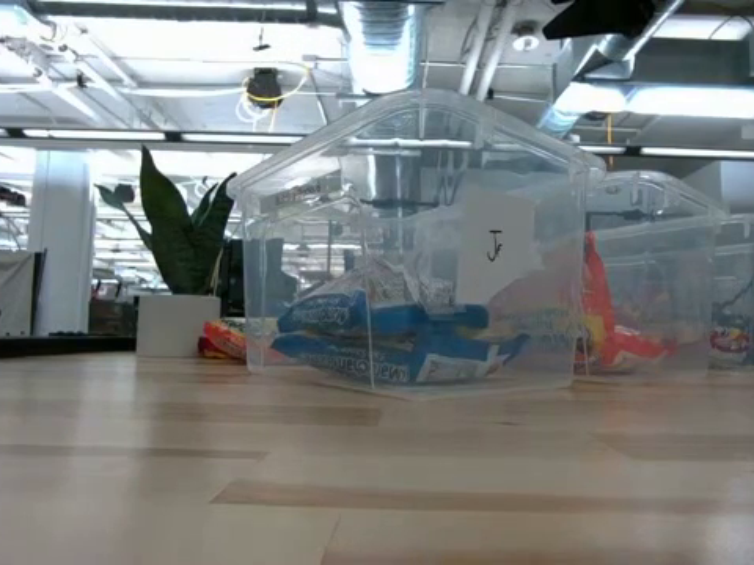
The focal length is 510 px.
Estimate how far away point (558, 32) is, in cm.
44.0
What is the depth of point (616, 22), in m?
0.44
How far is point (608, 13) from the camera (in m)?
0.44
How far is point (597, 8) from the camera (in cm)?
43.7
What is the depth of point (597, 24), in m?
0.44
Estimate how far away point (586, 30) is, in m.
0.44
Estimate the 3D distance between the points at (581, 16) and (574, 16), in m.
0.007
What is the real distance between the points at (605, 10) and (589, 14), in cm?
1.4
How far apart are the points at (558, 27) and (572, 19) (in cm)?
1.3
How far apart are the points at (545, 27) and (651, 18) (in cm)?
9.4
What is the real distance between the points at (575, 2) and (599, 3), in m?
0.02
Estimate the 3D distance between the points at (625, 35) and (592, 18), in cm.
6.3
